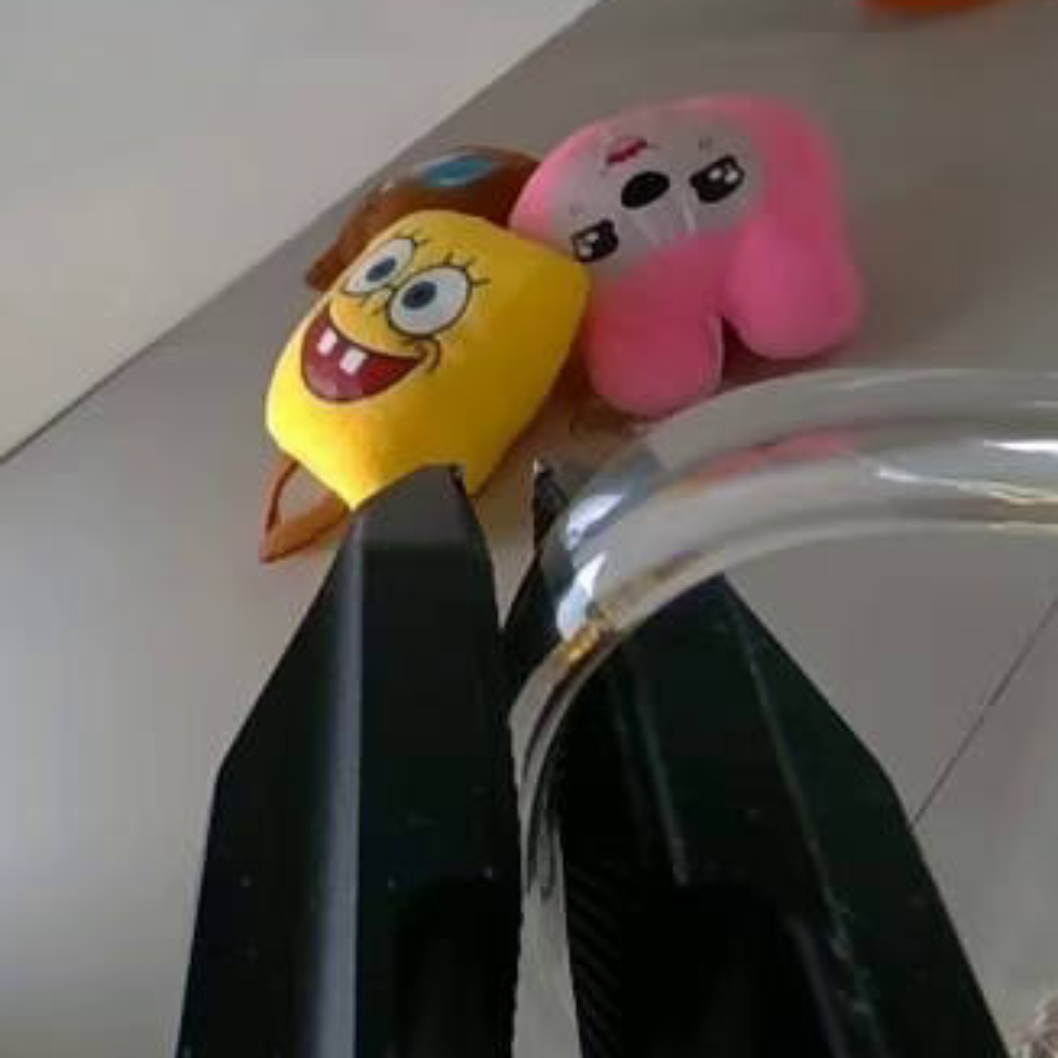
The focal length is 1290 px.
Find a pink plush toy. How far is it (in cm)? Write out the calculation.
Location: (703, 215)
Edge pixels: (594, 283), (837, 186)
Span in pixels = √((837 - 594)² + (283 - 186)²) = 262 px
True span ≈ 6.8 cm
Depth = focal length · true span / span in pixels = 1290 · 6.8 / 262 = 33.5 cm
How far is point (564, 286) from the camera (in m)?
0.335
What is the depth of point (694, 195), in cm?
33.7
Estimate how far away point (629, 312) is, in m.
0.341
